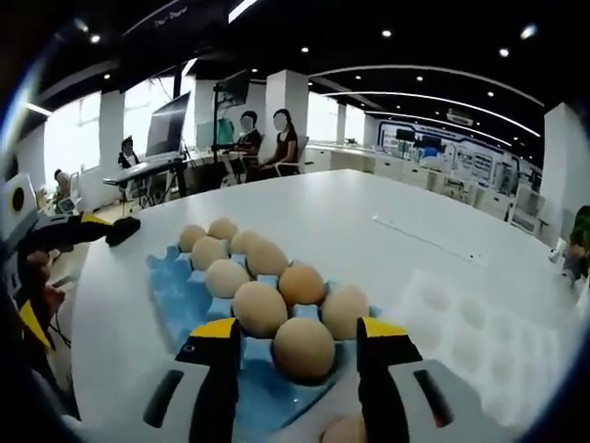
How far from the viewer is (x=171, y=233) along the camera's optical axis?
32.8 centimetres

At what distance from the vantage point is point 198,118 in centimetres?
365.8

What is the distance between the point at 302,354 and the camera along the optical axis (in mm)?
102

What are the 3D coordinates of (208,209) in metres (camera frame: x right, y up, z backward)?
(-0.221, 0.048, -0.445)

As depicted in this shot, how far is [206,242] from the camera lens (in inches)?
7.67

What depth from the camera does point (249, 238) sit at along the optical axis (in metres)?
0.212

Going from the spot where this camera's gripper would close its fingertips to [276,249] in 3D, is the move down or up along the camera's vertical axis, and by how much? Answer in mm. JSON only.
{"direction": "up", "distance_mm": 35}

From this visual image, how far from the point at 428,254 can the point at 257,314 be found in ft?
1.021

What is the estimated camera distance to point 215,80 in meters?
3.464

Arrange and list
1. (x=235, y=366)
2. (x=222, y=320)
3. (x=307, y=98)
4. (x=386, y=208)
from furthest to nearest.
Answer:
(x=307, y=98) > (x=386, y=208) > (x=222, y=320) > (x=235, y=366)

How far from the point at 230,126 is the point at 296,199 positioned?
147.6 centimetres

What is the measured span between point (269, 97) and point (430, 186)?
4.024 meters

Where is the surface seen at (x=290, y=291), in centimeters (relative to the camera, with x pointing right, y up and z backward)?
(-0.6, -5.2, -15.7)

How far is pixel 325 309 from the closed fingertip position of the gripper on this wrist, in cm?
2.3

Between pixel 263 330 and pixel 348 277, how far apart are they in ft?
0.495

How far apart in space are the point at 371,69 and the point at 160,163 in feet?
15.783

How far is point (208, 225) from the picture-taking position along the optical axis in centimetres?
36.4

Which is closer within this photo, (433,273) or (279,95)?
(433,273)

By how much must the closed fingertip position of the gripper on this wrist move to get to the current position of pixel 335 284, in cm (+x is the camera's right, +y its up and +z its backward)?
(2.1, 0.7, -3.5)

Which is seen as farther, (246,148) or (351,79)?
(351,79)

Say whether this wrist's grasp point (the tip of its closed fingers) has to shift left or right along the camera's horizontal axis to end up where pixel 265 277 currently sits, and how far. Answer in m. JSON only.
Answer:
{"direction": "left", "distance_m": 0.042}

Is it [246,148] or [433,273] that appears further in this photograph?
[246,148]

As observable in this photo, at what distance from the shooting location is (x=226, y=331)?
92 mm

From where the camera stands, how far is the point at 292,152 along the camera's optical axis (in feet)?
7.109

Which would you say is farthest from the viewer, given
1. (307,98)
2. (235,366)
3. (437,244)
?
(307,98)

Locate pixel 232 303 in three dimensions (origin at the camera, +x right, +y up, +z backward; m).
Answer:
(-0.051, -0.058, -0.138)

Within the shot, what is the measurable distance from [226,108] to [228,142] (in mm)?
363
